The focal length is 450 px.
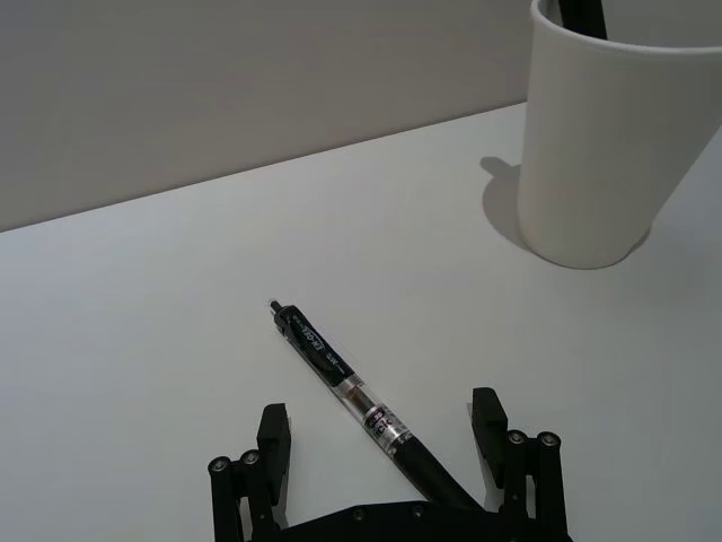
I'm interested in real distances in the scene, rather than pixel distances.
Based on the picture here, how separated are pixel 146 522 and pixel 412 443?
0.099m

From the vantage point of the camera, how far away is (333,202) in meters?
0.284

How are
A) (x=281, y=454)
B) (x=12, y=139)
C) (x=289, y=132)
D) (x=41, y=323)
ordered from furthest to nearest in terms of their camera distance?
(x=289, y=132) → (x=12, y=139) → (x=41, y=323) → (x=281, y=454)

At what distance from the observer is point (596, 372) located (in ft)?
0.627

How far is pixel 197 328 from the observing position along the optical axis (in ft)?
0.722

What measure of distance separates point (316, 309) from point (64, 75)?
194mm

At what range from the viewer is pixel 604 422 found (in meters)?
0.174

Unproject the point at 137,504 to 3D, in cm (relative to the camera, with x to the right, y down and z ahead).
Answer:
(-8.3, 8.8, 16.2)

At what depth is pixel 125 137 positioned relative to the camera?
0.280 m

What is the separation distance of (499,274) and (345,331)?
0.087 m

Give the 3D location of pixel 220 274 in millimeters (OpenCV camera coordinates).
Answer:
(-78, 6, 244)

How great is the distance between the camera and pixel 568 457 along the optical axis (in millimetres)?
165

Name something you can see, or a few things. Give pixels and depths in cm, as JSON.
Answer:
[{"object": "pen", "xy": [350, 388], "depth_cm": 17.8}]

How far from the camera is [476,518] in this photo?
0.119 m

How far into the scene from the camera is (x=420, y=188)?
0.292 m

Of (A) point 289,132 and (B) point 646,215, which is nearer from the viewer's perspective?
(B) point 646,215

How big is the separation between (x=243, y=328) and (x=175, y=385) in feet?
0.130

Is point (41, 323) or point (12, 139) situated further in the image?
point (12, 139)
